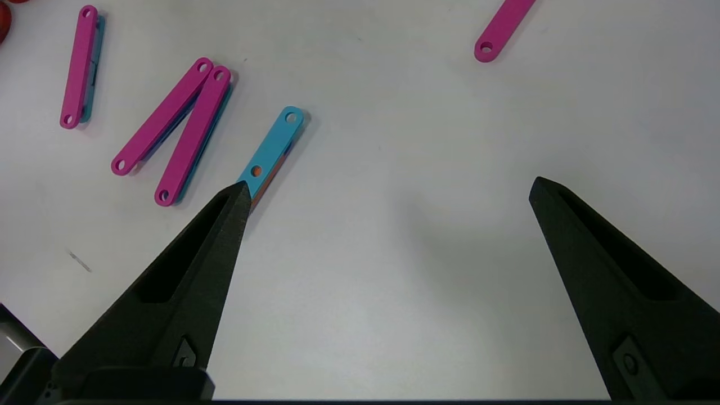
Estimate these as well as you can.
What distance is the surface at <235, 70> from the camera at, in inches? 12.7 inches
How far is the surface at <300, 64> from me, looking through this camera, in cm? 31.0 centimetres
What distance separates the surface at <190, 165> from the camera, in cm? 30.4 centimetres
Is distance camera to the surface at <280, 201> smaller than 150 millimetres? Nope
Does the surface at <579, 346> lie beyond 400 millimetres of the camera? Nope
